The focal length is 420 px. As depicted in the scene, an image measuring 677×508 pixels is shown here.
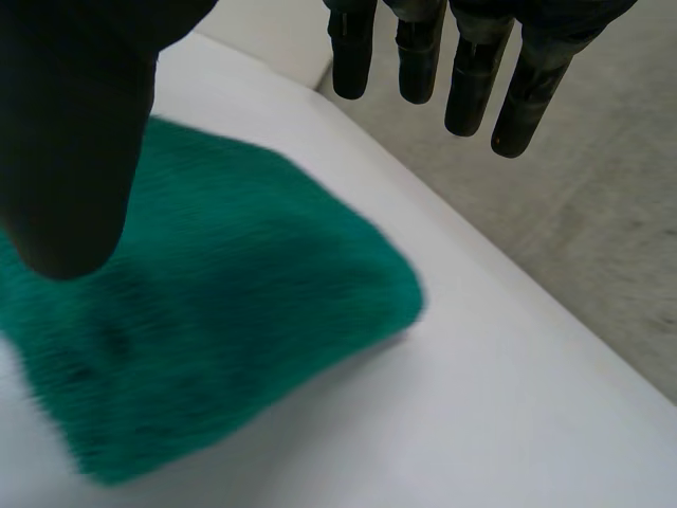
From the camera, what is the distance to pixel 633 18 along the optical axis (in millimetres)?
580

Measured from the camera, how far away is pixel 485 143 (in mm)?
713

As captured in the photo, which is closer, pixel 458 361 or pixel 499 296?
pixel 458 361

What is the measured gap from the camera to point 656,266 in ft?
1.841

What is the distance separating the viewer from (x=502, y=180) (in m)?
0.694

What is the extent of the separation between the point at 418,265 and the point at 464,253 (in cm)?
15.6

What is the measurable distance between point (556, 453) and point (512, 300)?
240 millimetres

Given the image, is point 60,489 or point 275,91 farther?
point 275,91

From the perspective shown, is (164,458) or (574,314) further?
(574,314)

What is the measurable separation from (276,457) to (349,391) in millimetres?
62

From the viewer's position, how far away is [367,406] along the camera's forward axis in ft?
0.718

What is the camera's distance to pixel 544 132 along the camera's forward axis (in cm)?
65.3

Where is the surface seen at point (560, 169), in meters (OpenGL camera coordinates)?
(0.347, 0.125, -0.639)

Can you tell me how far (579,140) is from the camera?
0.622 m

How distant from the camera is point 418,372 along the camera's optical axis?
26.8 cm

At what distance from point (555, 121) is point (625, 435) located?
465 millimetres

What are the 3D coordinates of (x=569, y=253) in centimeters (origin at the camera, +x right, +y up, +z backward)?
(35.6, -0.4, -62.9)

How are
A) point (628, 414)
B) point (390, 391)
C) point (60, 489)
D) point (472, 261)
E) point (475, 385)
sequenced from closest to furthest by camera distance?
1. point (60, 489)
2. point (390, 391)
3. point (475, 385)
4. point (628, 414)
5. point (472, 261)

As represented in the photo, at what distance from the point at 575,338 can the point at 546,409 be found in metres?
0.254

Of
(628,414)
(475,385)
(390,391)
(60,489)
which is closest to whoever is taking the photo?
(60,489)

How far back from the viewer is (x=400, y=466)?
0.653 ft

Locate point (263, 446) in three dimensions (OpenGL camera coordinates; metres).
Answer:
(-0.029, -0.080, -0.169)

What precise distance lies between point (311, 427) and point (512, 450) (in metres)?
0.145
